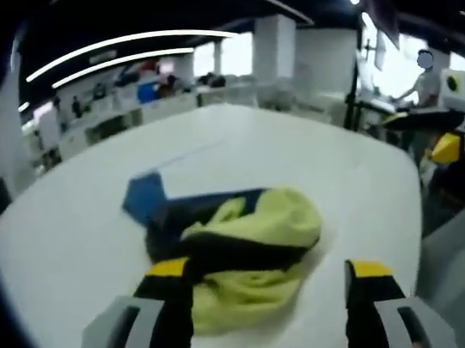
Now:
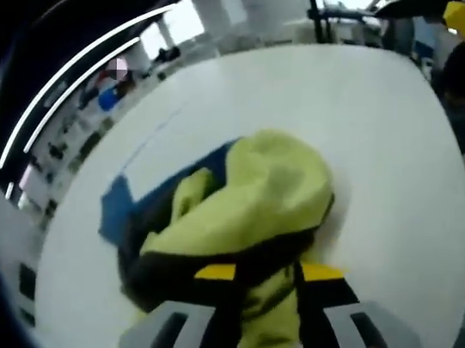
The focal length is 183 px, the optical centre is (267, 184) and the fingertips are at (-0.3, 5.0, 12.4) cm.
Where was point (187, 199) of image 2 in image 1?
[231, 212]
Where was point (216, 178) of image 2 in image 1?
[249, 208]
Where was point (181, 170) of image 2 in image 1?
[219, 193]
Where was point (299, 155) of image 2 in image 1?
[307, 207]
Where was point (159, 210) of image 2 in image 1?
[199, 213]
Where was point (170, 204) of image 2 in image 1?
[213, 212]
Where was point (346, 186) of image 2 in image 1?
[332, 234]
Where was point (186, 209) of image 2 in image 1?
[226, 218]
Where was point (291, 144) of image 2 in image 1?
[305, 201]
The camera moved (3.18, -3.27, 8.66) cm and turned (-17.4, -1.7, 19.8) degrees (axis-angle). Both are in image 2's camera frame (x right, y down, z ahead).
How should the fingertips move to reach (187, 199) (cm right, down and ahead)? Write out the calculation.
Same point in image 1: (231, 212)
Lens distortion: too large to triangulate
Estimated depth ≈ 14.3 cm
Right of the camera ≈ -6.7 cm
Down from the camera ≈ 1.3 cm
From the fingertips = (right, down, depth) - fingertips = (-6.7, 1.3, 14.3) - (-0.3, 5.0, 12.4) = (-6.4, -3.7, 1.9) cm
Between the fingers? no
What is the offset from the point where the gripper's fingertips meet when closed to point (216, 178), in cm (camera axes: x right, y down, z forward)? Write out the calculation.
Same point in image 1: (249, 208)
Lens distortion: small
With the camera's turn undone = (249, 208) rotated by (17.4, 1.7, -19.8) degrees = (254, 157)
Parallax in x = 254 - 216 = 38 px
Pixels from centre = 254 - 267 = -13 px
Depth = (focal length · move right - pixels from centre · move ahead) / parallax = (183 · 3.18 - (-13) · 8.66) / 38 = (581.94 - (-112.58)) / 38 = 694.52 / 38 = 18.3 cm
Right of the camera ≈ -5.3 cm
Down from the camera ≈ -0.6 cm
From the fingertips = (right, down, depth) - fingertips = (-5.3, -0.6, 18.3) - (-0.3, 5.0, 12.4) = (-5.0, -5.6, 5.9) cm
Between the fingers? no
